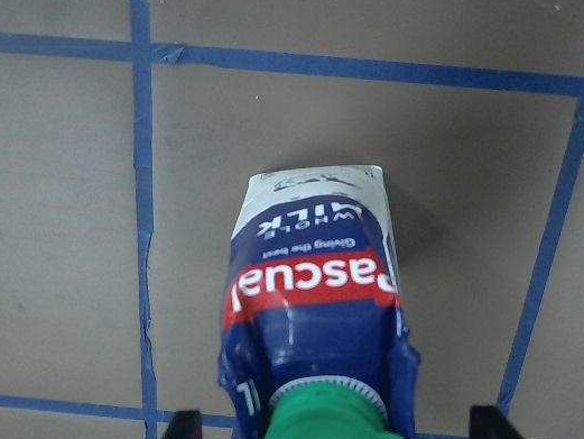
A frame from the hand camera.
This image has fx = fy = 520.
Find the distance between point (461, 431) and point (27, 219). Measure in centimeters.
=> 31.3cm
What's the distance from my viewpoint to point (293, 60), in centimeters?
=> 27.6cm
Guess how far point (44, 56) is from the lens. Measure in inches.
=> 11.1in
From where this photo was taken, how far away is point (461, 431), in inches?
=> 13.8in
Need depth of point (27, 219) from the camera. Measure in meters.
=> 0.314m
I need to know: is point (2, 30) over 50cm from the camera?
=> no
